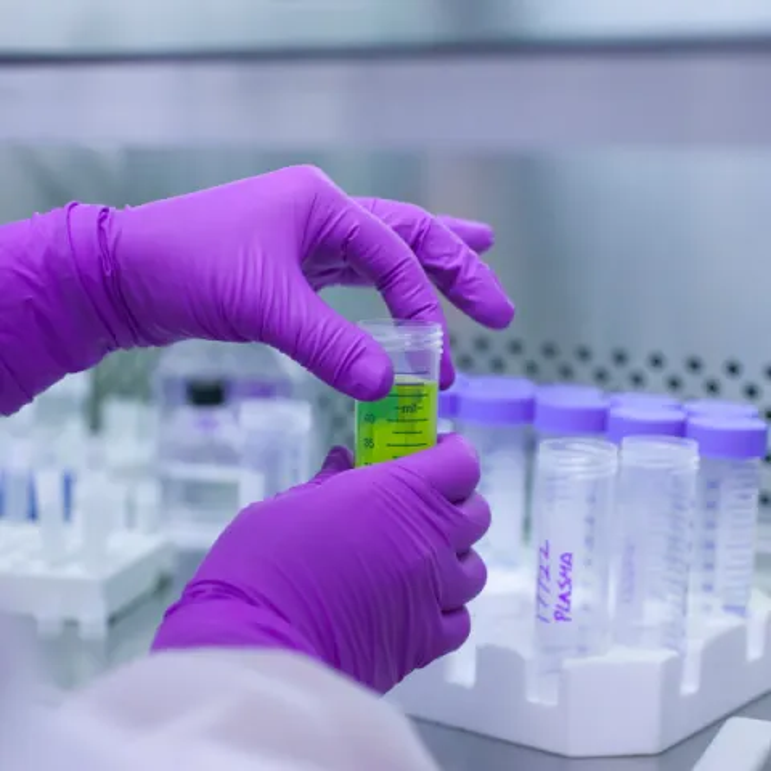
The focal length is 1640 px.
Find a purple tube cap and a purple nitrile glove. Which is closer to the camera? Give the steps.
Purple tube cap: pixel (644, 423), depth ≈ 67.3 cm
Purple nitrile glove: pixel (349, 567), depth ≈ 56.2 cm
Depths: 56.2 < 67.3
Closer to the camera: purple nitrile glove
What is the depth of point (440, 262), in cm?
66.8
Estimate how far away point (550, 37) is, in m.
0.808
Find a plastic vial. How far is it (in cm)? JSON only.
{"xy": [572, 554], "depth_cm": 62.4}
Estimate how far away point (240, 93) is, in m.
0.902
